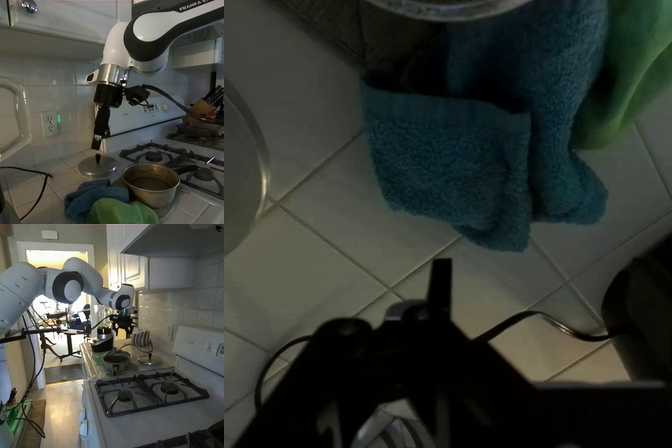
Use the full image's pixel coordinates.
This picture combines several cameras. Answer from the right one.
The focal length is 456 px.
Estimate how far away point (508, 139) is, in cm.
25.2
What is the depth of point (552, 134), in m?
0.244
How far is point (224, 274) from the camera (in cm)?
32.5
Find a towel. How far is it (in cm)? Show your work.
Location: (458, 162)
Edge pixels: (365, 126), (573, 126)
Span in the image = 573 − 365 = 208 px
Physical span ≈ 11.3 cm
Distance from the camera = focal length × physical span ÷ span in the image = 456 × 11.3 ÷ 208 = 24.8 cm
